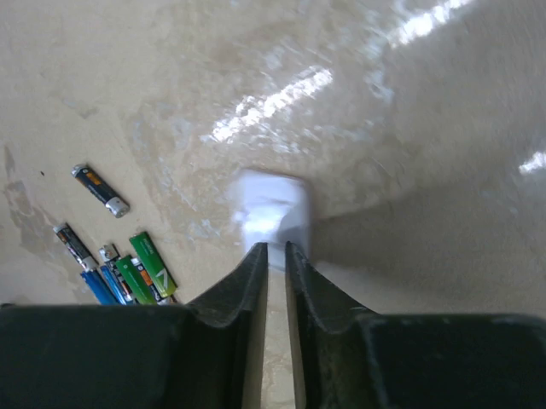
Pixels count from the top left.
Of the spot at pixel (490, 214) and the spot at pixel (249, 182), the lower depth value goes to the spot at pixel (490, 214).
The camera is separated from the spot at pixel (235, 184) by 15.5 centimetres.
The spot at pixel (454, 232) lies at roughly 11.4 centimetres from the camera.
